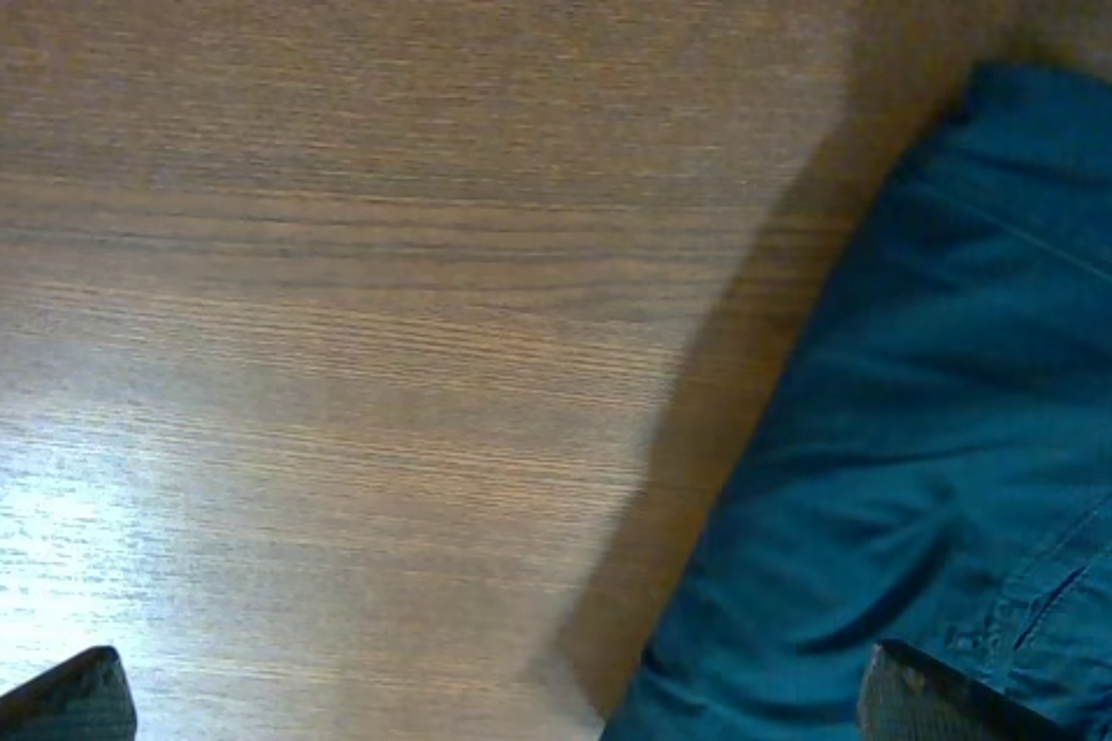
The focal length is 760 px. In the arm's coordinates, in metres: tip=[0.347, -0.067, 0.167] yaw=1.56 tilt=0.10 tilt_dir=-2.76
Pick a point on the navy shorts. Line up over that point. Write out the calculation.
Navy shorts: at (980, 502)
Where the gripper would land: (519, 334)
Offset right in the image: about 0.150 m
Offset up in the image: about -0.043 m
Image right, in the arm's axes = (cos(yaw), sin(yaw)) = (cos(1.56), sin(1.56)) = (0.011, 1.000)
Image up, in the arm's axes = (-sin(yaw), cos(yaw)) = (-1.000, 0.011)
Move = offset right * image right + offset up * image up = 0.150 * (0.011, 1.000) + (-0.043) * (-1.000, 0.011) = (0.045, 0.150) m
Target = tip + move = (0.347, -0.067) + (0.045, 0.150) = (0.392, 0.083) m
Distance to move = sqrt(0.045^2 + 0.150^2) = 0.157 m
Lined up before the move (within 0.02 m)? 0.157 >= 0.02, so no
